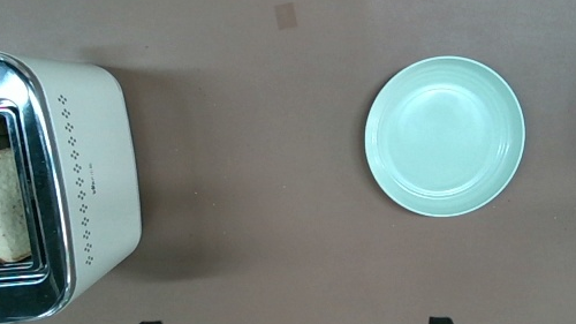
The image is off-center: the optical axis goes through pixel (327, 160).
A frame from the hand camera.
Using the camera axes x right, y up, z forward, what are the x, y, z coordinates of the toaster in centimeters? (-24.9, 4.4, 40.6)
